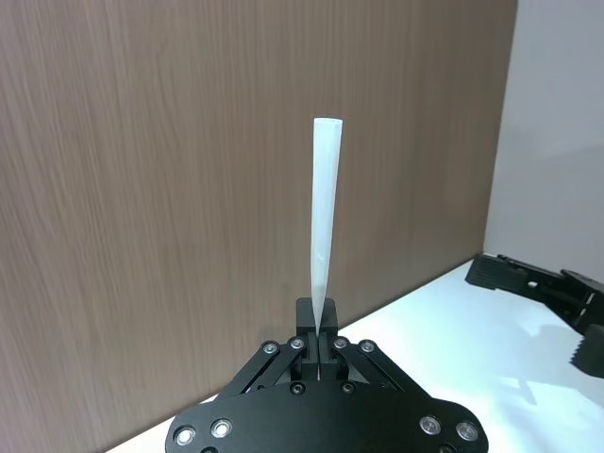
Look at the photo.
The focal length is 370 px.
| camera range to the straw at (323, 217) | 14.6 centimetres |
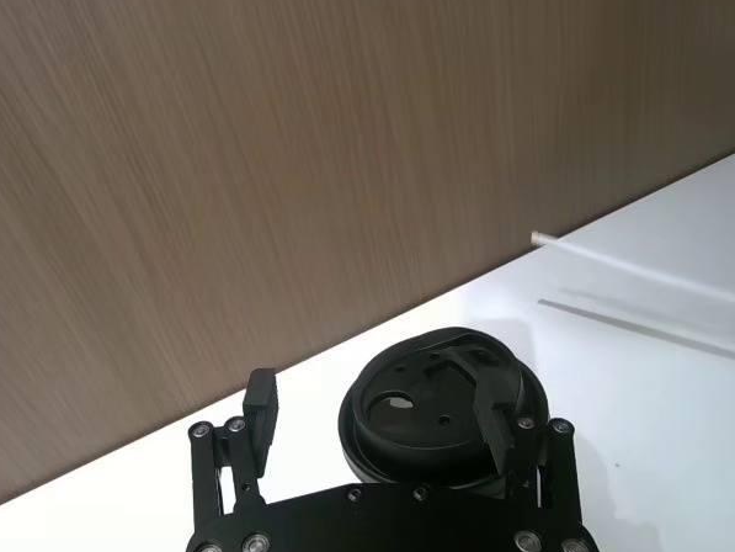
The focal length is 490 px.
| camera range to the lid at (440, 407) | 19.5 centimetres |
